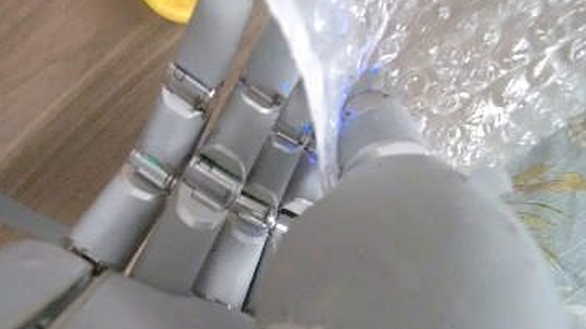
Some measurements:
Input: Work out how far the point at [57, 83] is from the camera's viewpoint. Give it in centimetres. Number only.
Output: 19.4
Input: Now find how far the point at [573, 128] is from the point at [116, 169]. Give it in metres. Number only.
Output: 0.470
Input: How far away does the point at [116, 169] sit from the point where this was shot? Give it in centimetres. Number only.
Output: 24.6
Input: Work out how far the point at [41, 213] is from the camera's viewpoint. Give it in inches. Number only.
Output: 9.2
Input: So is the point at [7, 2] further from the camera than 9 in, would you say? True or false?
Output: false
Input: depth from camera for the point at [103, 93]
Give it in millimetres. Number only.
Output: 211
